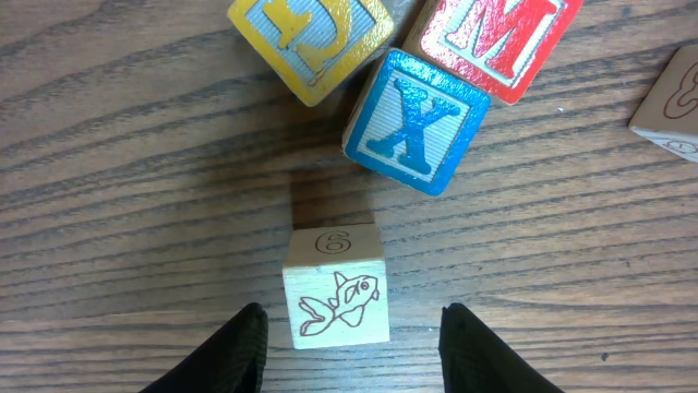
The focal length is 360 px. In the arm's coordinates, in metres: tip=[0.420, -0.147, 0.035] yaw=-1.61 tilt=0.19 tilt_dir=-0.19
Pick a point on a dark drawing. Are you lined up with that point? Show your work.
Dark drawing: pixel (357, 289)
Where the gripper would land: (345, 300)
Offset right in the picture ≈ 0.003 m
Offset up in the picture ≈ 0.004 m
Picture right, in the arm's axes = (cos(yaw), sin(yaw)) = (cos(-1.61), sin(-1.61)) = (-0.039, -0.999)
Picture up, in the arm's axes = (-sin(yaw), cos(yaw)) = (0.999, -0.039)
Move = offset right · picture right + offset up · picture up = 0.003 · (-0.039, -0.999) + 0.004 · (0.999, -0.039) = (0.004, -0.003) m
Target = tip + move = (0.420, -0.147) + (0.004, -0.003) = (0.424, -0.150) m
Distance to move = √(0.004² + (-0.003)²) = 0.005 m
Lined up (within 0.02 m)? 0.005 < 0.02, so yes
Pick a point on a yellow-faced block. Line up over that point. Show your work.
Yellow-faced block: pixel (313, 37)
Where the gripper would land: (345, 300)
Offset right in the picture ≈ -0.009 m
Offset up in the picture ≈ 0.073 m
Picture right, in the arm's axes = (cos(yaw), sin(yaw)) = (cos(-1.61), sin(-1.61)) = (-0.039, -0.999)
Picture up, in the arm's axes = (-sin(yaw), cos(yaw)) = (0.999, -0.039)
Move = offset right · picture right + offset up · picture up = -0.009 · (-0.039, -0.999) + 0.073 · (0.999, -0.039) = (0.073, 0.006) m
Target = tip + move = (0.420, -0.147) + (0.073, 0.006) = (0.493, -0.141) m
Distance to move = √(0.073² + 0.006²) = 0.073 m
Lined up before moving (within 0.02 m)? 0.073 ≥ 0.02, so no
